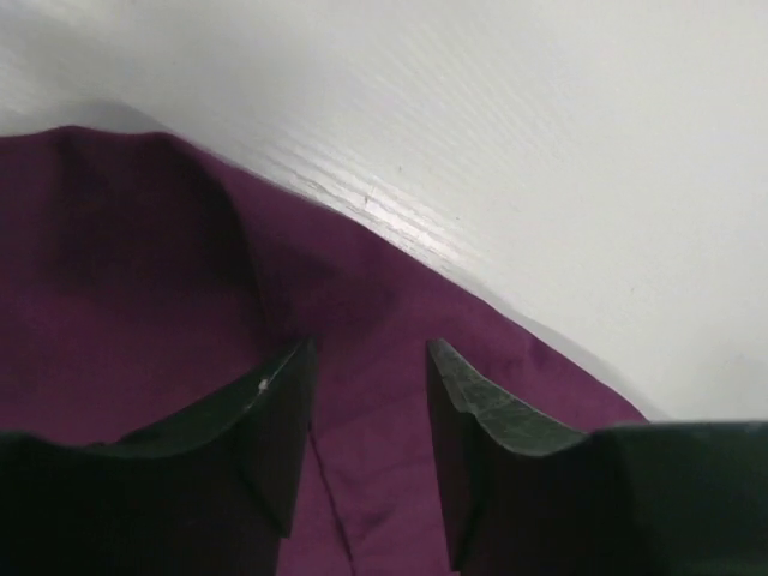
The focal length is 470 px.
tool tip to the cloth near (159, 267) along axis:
1.6 centimeters
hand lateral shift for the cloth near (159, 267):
6.4 centimeters left
